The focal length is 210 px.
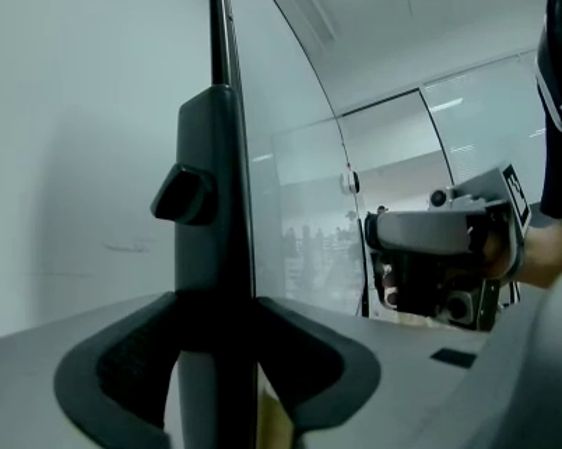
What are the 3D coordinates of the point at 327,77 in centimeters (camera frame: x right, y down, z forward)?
(58.5, -152.7, 199.2)

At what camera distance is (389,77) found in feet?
5.76

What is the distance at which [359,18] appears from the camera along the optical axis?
1.67m

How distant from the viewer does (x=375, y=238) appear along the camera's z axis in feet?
0.49

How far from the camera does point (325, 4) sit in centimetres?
155.0

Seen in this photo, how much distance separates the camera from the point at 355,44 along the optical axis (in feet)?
5.89

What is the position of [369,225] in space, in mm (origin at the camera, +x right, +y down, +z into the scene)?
(63, 2, 153)

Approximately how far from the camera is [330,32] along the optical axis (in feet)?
5.78

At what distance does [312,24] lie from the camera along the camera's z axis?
1611 mm

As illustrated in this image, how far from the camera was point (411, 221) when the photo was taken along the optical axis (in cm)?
14.1

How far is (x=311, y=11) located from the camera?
4.839 feet
